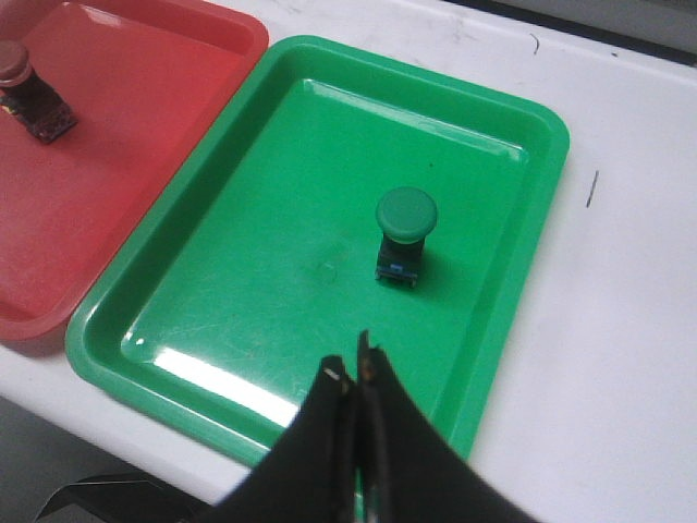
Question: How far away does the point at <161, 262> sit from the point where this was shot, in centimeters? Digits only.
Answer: 39.0

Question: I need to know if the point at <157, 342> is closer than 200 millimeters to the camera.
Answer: No.

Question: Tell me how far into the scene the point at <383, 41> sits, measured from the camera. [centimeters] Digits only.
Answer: 51.0

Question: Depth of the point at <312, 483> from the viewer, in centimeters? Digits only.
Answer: 6.8

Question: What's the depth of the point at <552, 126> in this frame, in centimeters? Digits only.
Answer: 41.6

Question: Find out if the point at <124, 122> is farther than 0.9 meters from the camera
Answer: No.

